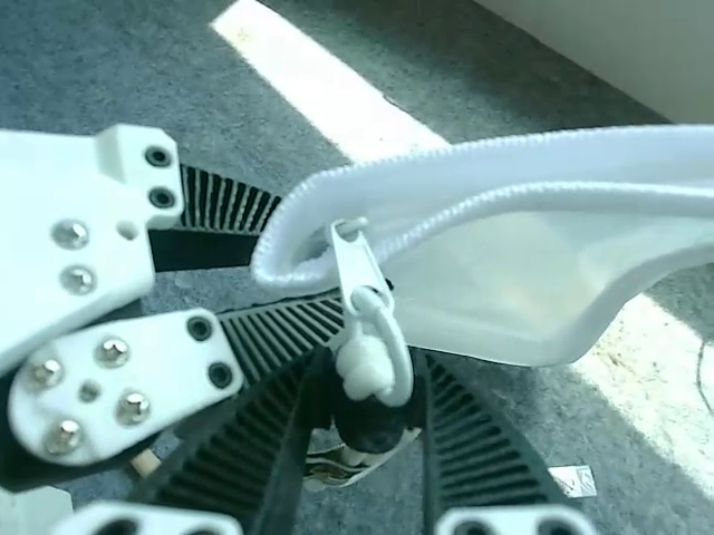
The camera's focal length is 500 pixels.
| nearer to lens (the small paper scrap at (x=575, y=483) / point (x=345, y=60)) | the small paper scrap at (x=575, y=483) |
| point (x=688, y=367) distance from lens | 12.4 in |
| point (x=66, y=23) farther than point (x=546, y=488) by | 14.9 in |
